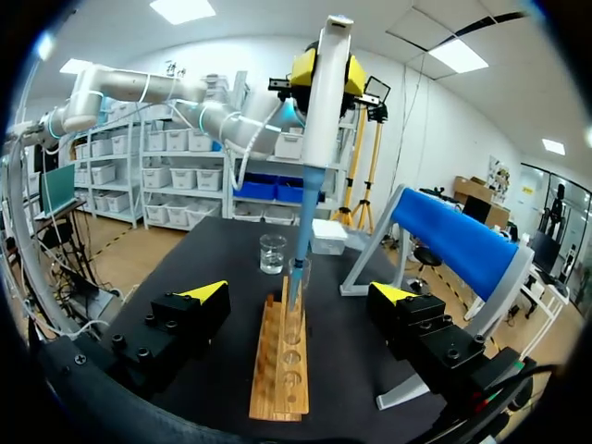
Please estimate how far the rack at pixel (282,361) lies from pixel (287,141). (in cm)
168.7 centimetres
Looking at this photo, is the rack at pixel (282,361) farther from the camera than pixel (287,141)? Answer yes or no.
No
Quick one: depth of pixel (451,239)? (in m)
0.198 metres
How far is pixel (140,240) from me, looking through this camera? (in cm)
168.3 centimetres
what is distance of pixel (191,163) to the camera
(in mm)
2138 millimetres
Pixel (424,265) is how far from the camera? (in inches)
58.2 inches
